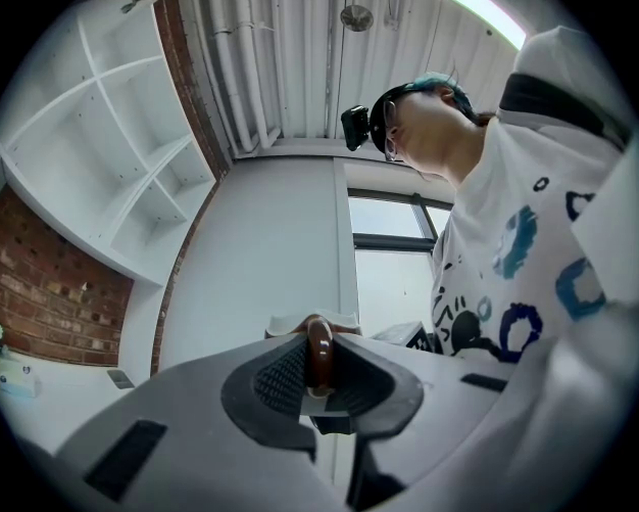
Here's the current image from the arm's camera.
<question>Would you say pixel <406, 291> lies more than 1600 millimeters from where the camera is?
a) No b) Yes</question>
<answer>a)</answer>
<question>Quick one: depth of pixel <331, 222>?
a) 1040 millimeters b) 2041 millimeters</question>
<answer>a)</answer>
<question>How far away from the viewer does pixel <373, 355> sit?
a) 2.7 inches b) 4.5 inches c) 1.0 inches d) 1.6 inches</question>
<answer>a)</answer>
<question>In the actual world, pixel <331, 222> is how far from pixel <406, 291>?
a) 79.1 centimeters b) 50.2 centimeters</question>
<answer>a)</answer>
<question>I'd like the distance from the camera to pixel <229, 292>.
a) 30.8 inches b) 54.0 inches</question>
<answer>a)</answer>
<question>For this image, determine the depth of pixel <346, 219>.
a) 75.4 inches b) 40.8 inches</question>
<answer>b)</answer>
